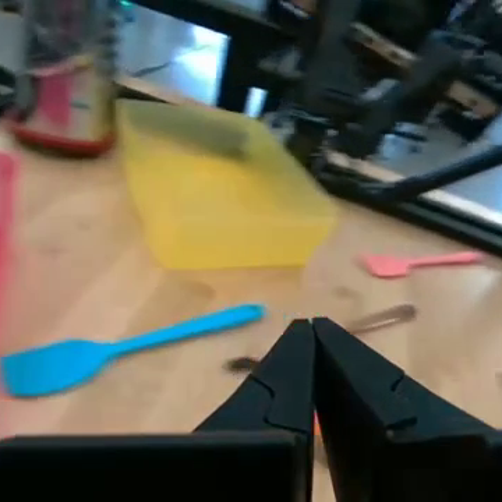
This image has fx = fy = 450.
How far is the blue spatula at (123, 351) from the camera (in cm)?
33.7
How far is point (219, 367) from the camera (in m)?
0.344
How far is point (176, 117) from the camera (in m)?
0.572
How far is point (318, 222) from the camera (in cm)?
44.4
